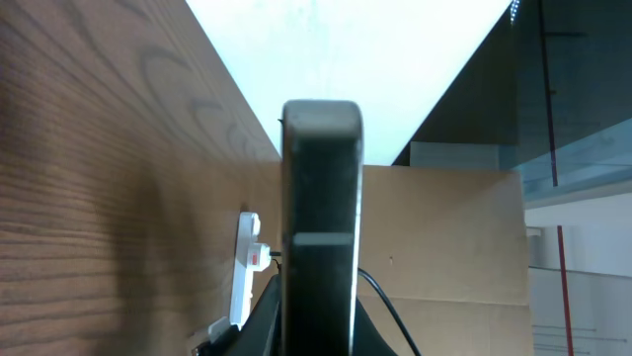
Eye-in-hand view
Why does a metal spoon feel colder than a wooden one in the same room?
Metal carries heat away from your hand faster than wood does.

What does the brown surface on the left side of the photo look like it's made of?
Wood with dark grain

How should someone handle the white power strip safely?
Keep it dry and hold its casing

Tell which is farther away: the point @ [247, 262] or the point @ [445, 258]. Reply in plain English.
Farther: the point @ [445, 258]

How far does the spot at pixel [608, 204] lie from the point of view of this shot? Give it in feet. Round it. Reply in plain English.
Looks like 5 ft.

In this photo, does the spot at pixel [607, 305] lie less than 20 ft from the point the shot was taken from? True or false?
True.

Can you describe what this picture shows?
A dark, glossy upright object stands in the middle of a stretched, wide-angle view, with a brown wood-grain surface on the left and tan panels and a bright white area behind it.

